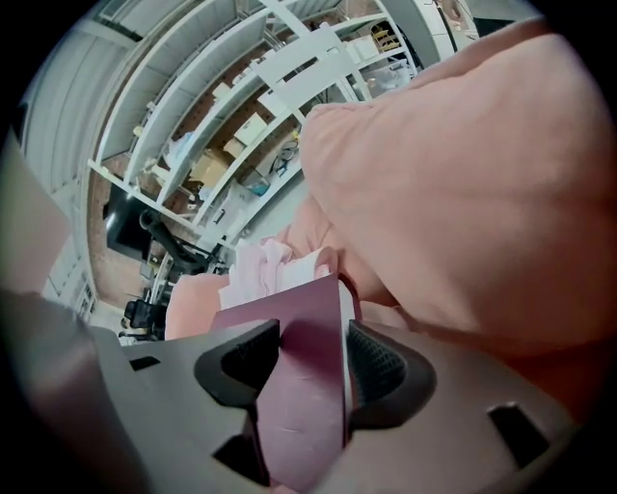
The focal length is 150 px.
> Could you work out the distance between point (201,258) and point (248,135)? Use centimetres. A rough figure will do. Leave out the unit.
131
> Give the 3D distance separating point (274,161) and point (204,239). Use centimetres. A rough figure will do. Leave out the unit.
175
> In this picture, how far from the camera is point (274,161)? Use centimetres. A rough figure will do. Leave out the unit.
166
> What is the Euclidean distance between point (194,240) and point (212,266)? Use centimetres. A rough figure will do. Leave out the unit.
73
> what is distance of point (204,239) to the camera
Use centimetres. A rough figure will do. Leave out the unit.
217
